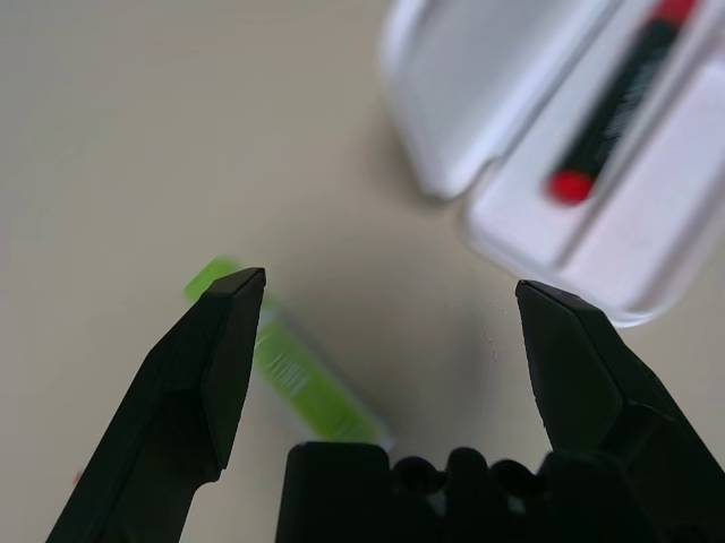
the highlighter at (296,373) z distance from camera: 18.1 cm
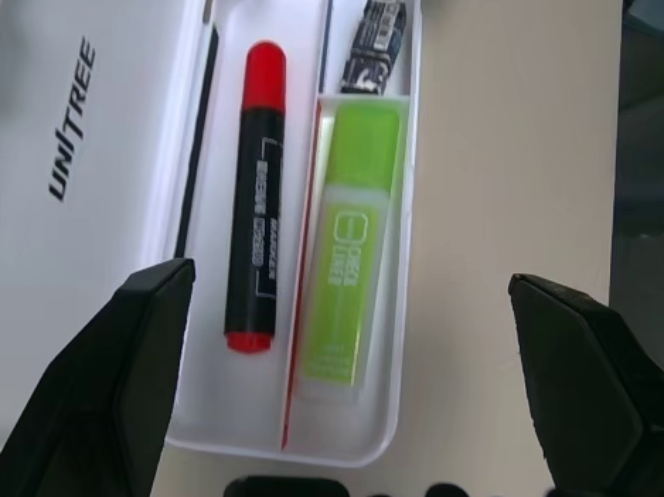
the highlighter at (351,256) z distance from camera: 20.0 cm
